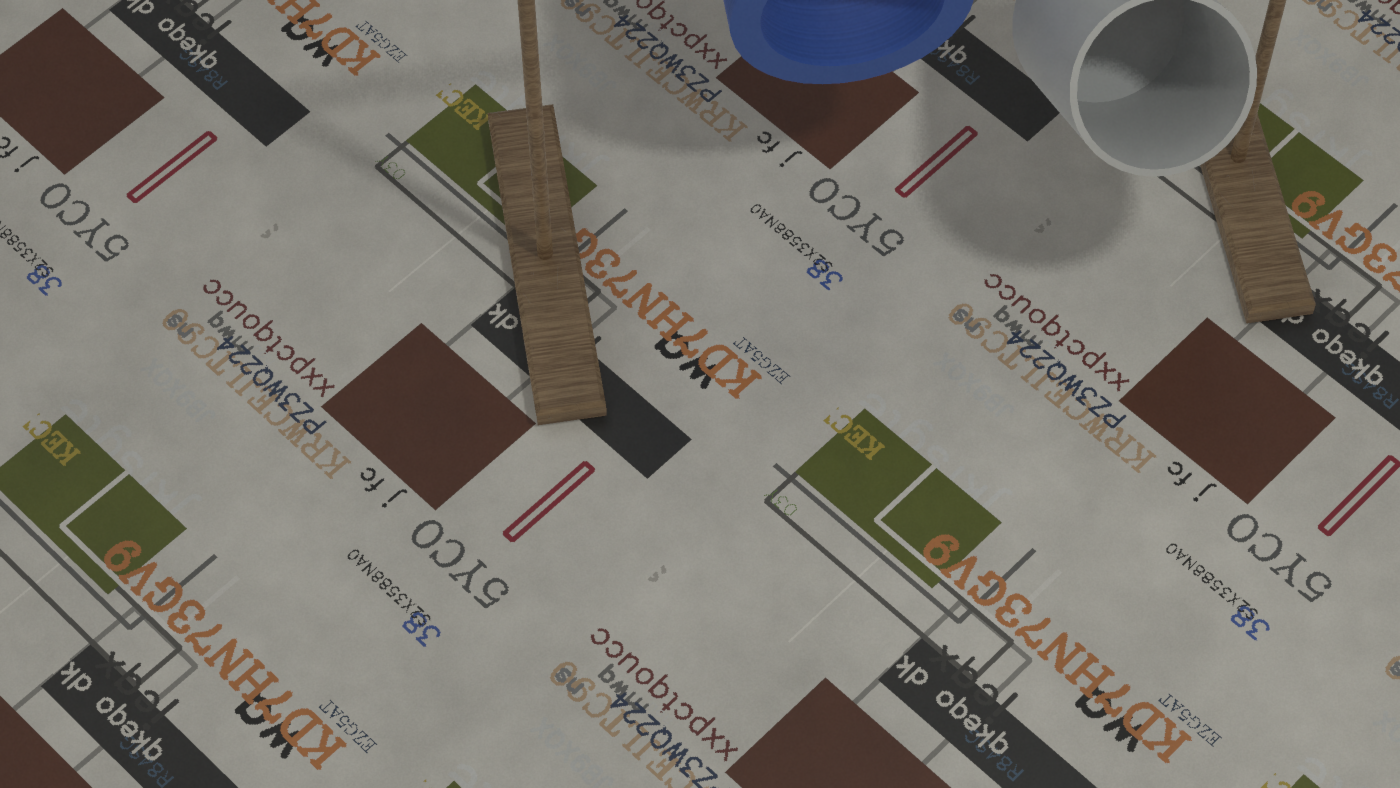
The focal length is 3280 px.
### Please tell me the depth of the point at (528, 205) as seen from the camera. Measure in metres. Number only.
1.46

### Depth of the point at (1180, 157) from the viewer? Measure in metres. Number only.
1.32

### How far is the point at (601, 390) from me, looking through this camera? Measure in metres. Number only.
1.41

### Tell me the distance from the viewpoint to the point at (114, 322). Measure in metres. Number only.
1.44

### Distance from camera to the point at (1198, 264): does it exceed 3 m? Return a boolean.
false

